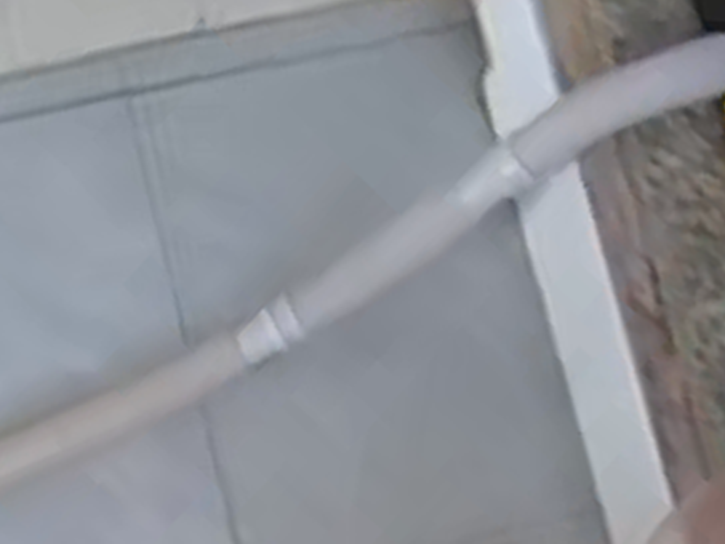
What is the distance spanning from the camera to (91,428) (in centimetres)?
112.7

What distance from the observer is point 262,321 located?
1124mm

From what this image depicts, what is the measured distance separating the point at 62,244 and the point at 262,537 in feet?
0.88

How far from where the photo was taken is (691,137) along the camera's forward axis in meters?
1.07

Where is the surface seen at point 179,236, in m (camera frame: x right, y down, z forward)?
(-0.141, -0.028, 1.188)

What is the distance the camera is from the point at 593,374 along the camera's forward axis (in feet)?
3.90

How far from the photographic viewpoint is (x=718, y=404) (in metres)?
1.02

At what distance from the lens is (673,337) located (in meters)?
1.04

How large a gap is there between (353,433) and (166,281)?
0.19 metres

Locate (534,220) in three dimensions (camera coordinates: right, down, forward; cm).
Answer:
(13.0, -3.9, 119.9)

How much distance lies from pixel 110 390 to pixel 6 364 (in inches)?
3.14

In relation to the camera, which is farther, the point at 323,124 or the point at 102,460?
the point at 323,124

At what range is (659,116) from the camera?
107.1cm

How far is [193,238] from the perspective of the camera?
119.2 cm

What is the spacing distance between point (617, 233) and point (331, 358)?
0.22 m

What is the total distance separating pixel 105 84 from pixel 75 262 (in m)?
0.15

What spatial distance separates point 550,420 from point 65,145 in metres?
0.42

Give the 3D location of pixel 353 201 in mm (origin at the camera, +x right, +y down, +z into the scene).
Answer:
(-8, -55, 1235)

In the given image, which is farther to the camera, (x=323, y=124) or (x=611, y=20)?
(x=323, y=124)

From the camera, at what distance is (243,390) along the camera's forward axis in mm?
1134

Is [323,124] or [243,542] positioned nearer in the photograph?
[243,542]
